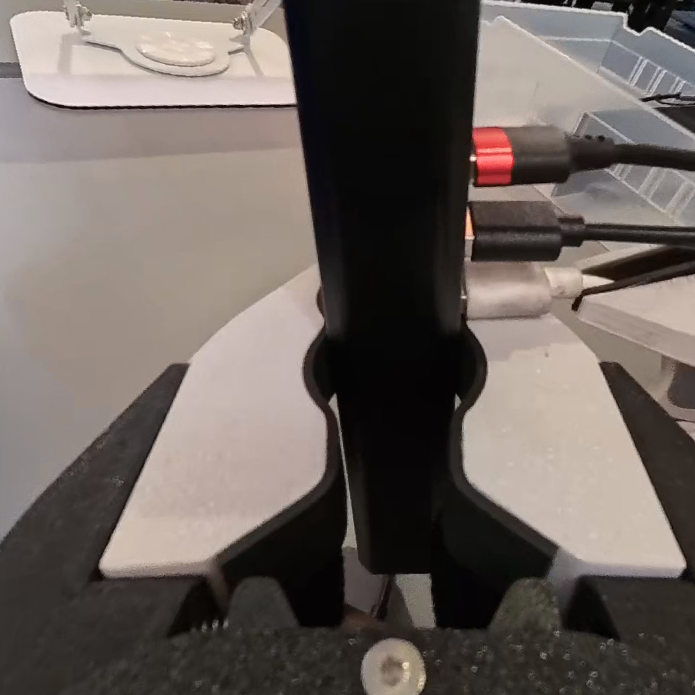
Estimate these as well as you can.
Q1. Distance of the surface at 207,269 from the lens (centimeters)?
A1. 29.1

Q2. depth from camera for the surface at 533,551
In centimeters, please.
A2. 6.4

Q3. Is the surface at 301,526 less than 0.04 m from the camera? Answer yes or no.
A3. no

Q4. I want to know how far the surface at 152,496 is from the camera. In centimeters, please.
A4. 7.5

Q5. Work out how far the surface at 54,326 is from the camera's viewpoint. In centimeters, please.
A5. 25.1

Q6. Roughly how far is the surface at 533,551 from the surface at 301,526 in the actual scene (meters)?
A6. 0.030

